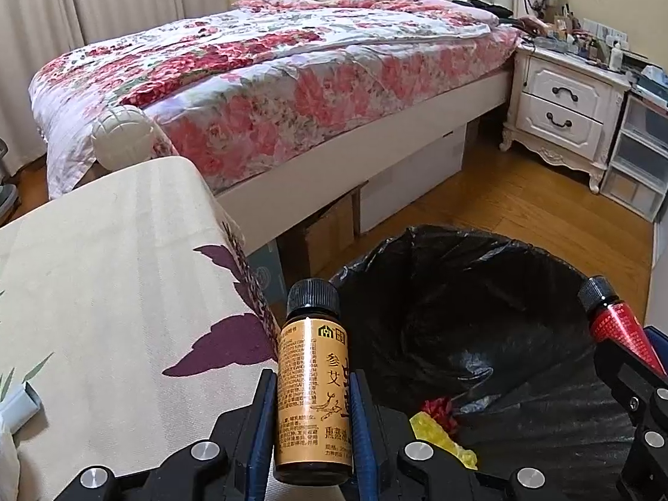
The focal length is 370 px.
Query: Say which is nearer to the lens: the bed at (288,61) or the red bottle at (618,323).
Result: red bottle
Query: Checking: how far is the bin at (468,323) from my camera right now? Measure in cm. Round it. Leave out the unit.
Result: 32
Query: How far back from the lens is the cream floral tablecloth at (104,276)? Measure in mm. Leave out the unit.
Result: 187
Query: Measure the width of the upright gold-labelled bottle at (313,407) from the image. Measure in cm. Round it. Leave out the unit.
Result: 2
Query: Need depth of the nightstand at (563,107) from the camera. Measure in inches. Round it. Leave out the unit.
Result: 46
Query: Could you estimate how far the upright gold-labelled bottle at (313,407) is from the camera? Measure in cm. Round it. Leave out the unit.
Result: 10
